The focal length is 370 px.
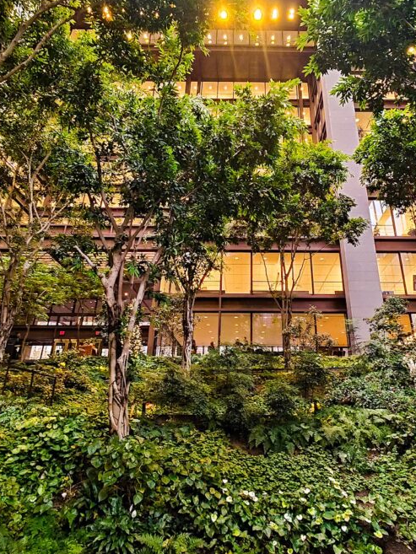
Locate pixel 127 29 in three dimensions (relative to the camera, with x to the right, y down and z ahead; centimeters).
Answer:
(-163, -518, 764)

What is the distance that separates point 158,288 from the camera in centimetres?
2387

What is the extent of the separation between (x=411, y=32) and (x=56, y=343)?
22454 millimetres

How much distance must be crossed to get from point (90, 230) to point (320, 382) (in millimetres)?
11684

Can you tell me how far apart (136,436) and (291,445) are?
354 cm

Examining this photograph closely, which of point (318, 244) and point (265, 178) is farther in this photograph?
point (318, 244)

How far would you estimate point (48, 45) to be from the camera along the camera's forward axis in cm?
842

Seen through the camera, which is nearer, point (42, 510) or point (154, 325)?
point (42, 510)

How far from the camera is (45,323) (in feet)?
76.9

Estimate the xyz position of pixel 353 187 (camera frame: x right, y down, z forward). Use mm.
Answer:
(9513, -5827, 22657)

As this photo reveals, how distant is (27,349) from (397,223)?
83.5 feet

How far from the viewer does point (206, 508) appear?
6710 millimetres

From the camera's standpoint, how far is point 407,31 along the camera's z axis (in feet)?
21.7

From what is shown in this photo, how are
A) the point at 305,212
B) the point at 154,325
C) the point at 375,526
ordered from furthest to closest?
the point at 154,325, the point at 305,212, the point at 375,526

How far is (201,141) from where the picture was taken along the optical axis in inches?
347

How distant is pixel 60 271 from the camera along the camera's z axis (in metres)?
16.1

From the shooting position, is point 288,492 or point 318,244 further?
point 318,244

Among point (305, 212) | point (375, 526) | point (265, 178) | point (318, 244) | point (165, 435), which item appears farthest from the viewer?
point (318, 244)

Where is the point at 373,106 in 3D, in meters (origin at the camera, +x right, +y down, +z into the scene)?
(3.81, -3.92, 7.91)

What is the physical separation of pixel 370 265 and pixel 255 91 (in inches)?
751

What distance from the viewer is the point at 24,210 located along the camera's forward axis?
15299 mm

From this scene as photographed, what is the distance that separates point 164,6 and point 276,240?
10342mm

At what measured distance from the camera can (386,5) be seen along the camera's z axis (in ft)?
20.7
